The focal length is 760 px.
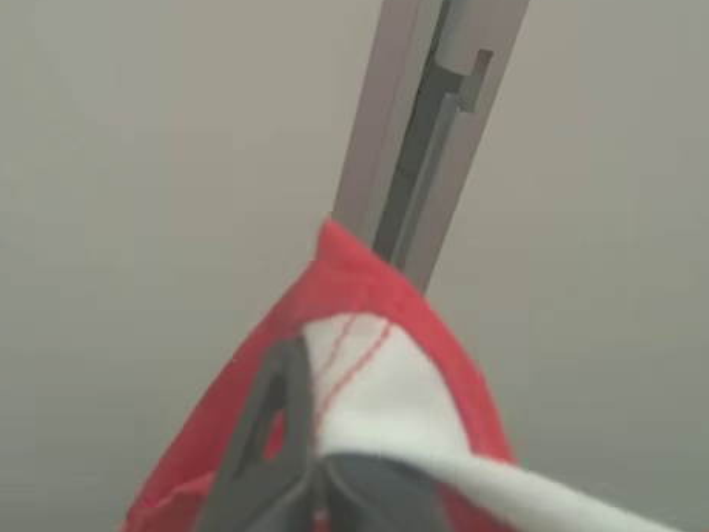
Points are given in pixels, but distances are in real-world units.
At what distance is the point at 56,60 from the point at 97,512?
312 millimetres

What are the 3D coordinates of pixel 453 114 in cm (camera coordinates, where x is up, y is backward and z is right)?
(8.5, -43.5, 5.6)

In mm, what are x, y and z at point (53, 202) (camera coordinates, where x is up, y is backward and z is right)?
(34, -400, -160)

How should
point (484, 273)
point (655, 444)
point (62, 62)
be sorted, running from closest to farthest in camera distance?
point (62, 62), point (484, 273), point (655, 444)

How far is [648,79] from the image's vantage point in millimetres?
447

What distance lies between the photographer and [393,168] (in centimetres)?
44.2

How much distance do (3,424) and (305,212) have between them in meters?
0.232

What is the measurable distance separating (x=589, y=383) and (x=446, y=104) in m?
0.247

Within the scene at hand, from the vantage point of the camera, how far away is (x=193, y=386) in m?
0.479

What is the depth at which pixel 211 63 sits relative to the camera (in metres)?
0.384

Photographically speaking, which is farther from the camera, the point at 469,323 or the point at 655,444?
the point at 655,444

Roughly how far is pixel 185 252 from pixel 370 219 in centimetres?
11.0

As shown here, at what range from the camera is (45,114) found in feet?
1.236

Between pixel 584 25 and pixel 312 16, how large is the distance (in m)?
0.152

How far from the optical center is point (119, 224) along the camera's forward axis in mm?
414

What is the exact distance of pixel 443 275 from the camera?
0.487 metres

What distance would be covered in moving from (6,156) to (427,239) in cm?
24.1

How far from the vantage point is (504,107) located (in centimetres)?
43.9

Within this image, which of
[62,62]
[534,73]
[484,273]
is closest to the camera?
[62,62]

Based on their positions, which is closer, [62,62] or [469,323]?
[62,62]

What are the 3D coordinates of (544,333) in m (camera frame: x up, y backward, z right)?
(-0.046, -0.527, 0.131)

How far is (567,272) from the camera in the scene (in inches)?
19.86

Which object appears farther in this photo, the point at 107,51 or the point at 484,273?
the point at 484,273
